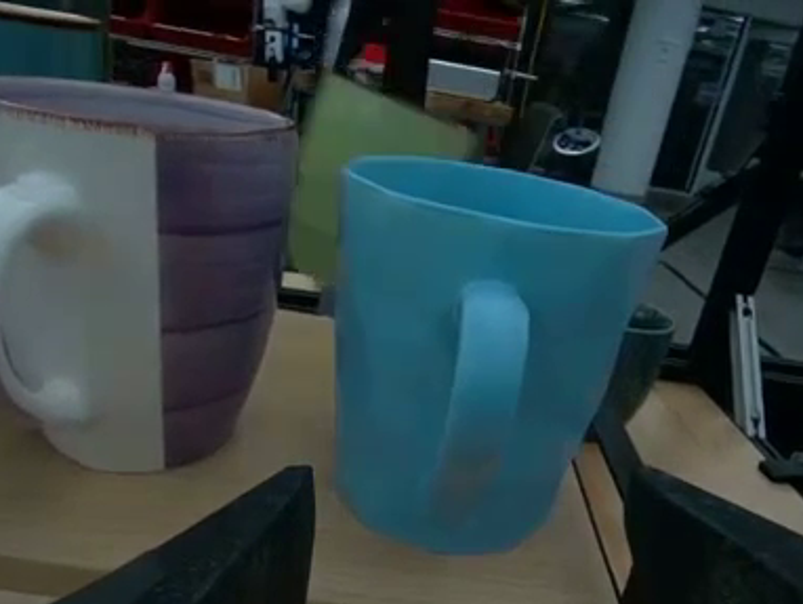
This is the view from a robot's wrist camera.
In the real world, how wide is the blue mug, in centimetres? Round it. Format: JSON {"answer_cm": 8}
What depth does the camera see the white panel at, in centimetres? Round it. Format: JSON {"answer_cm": 16}
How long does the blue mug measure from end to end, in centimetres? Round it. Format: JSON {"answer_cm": 12}
